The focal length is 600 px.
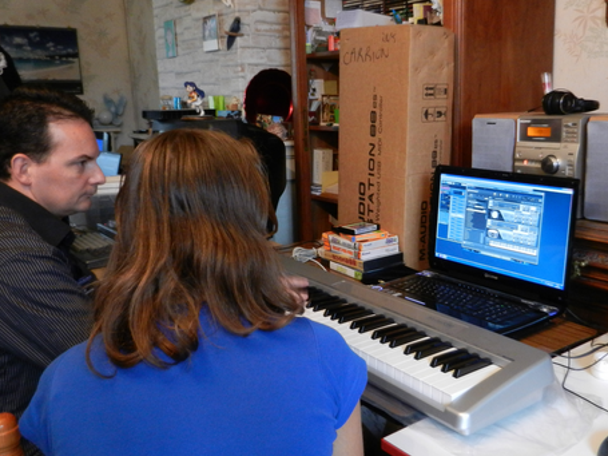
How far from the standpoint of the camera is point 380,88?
1.84m

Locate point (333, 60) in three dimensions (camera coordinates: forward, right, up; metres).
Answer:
(2.62, 0.13, 0.73)

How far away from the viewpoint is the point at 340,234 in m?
1.80

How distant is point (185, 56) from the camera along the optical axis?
11.9 feet

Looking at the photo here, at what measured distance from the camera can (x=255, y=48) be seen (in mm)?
3009

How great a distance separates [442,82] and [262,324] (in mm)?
1240

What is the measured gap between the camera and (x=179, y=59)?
3710mm

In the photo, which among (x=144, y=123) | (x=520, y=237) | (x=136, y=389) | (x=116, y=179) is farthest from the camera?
(x=144, y=123)

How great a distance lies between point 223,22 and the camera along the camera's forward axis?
10.1 feet

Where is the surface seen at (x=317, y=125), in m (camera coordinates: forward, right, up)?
(2.60, 0.06, 0.45)

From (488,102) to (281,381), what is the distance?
4.54ft

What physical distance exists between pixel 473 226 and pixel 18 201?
1.07 metres

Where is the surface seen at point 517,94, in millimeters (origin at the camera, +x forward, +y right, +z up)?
(1881, 688, 430)

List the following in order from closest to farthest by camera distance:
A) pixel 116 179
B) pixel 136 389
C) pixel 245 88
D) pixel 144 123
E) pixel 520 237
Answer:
pixel 136 389 → pixel 520 237 → pixel 116 179 → pixel 245 88 → pixel 144 123

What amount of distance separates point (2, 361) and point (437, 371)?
33.3 inches

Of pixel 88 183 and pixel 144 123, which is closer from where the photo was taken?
pixel 88 183

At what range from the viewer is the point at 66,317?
46.2 inches

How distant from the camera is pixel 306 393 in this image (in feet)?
2.50

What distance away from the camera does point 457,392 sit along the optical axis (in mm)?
1005

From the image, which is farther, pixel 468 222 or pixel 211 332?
pixel 468 222

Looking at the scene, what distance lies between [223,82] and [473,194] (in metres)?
2.02

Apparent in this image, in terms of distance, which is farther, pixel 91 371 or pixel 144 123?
pixel 144 123

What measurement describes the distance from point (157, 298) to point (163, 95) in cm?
347
